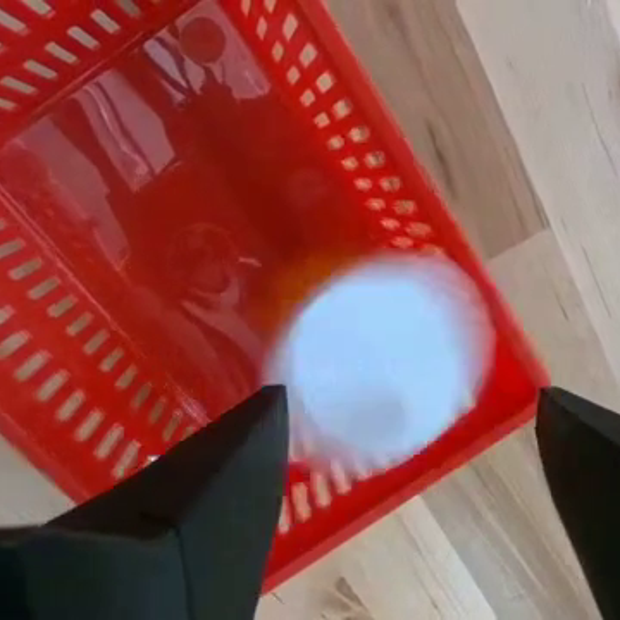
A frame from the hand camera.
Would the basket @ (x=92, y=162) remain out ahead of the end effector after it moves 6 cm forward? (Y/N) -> Y
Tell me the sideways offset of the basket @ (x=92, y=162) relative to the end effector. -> 3.6 in to the left
